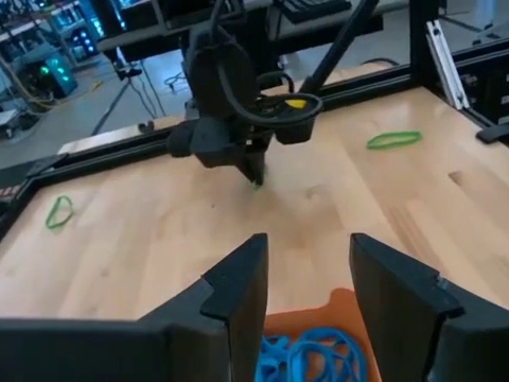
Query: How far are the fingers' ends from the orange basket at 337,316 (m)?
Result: 0.180 metres
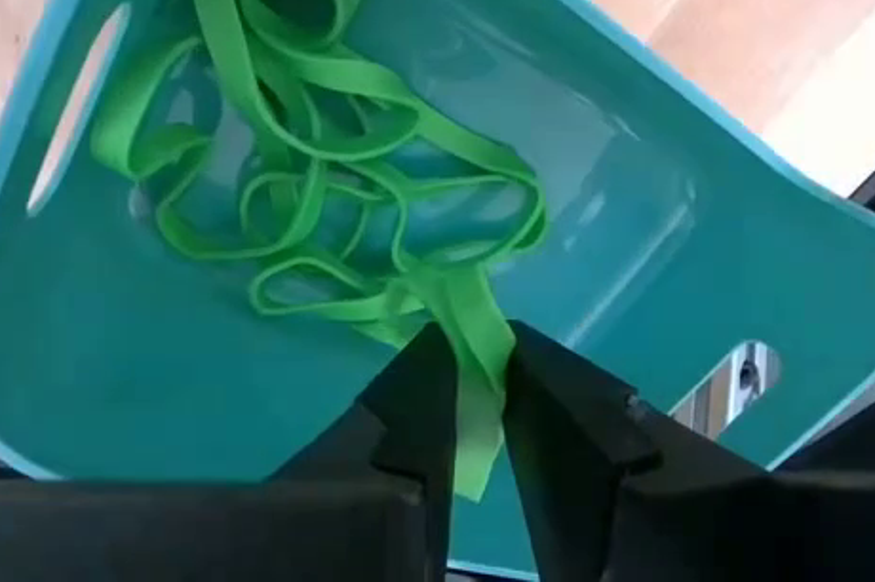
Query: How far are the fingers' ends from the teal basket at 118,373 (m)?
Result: 0.067 metres
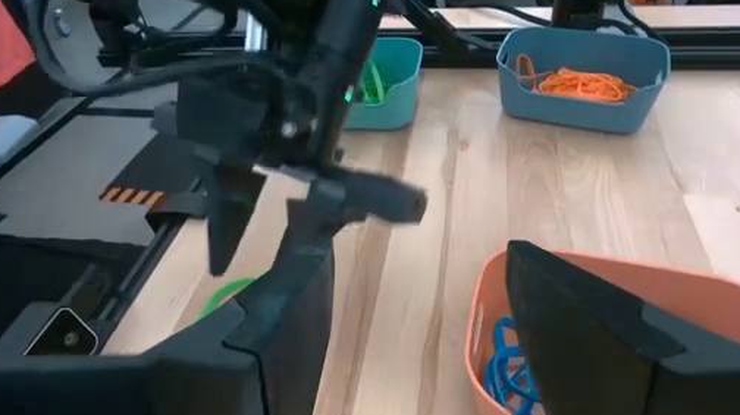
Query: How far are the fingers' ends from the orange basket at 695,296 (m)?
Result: 0.239 metres
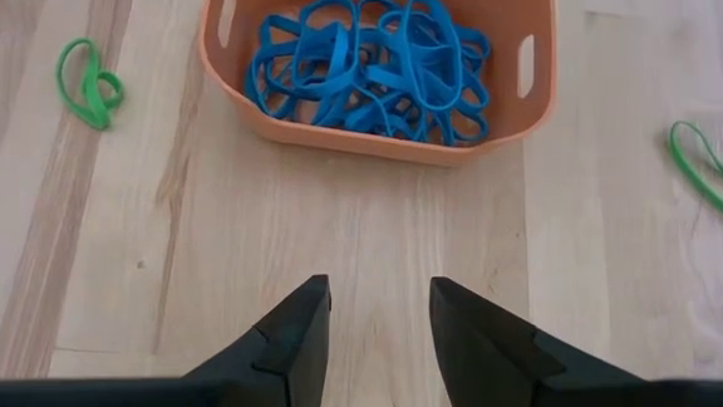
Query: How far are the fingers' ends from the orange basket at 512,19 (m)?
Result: 0.182 metres
